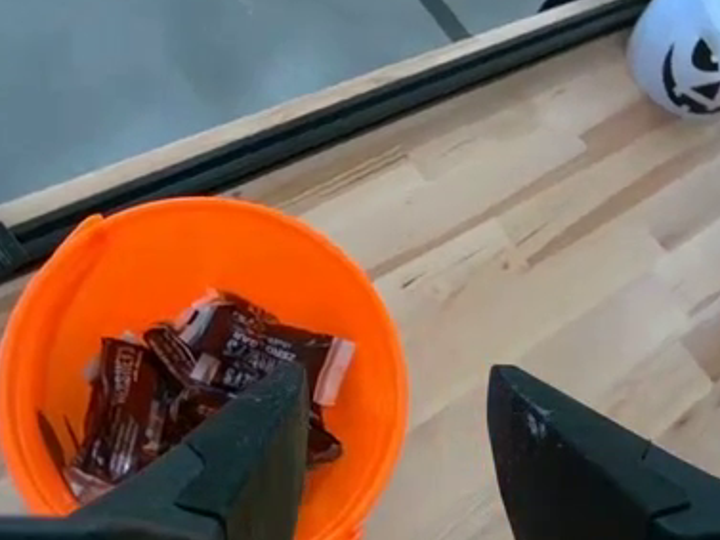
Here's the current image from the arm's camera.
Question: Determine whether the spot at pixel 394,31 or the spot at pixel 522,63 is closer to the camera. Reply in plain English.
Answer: For the spot at pixel 394,31 versus the spot at pixel 522,63, closer to the camera is the spot at pixel 522,63.

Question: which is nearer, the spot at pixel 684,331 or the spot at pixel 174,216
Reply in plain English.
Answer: Checking the spot at pixel 684,331 against the spot at pixel 174,216, the one with less depth is the spot at pixel 174,216.

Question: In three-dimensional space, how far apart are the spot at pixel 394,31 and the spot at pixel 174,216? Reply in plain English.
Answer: The spot at pixel 174,216 lies at a distance from the spot at pixel 394,31 of about 63.8 inches.

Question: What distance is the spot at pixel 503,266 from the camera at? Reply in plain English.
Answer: The camera is separated from the spot at pixel 503,266 by 16.7 inches.

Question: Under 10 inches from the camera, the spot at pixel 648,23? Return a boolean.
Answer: False

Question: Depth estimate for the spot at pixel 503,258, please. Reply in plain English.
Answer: In camera coordinates, the spot at pixel 503,258 has a depth of 16.8 inches.

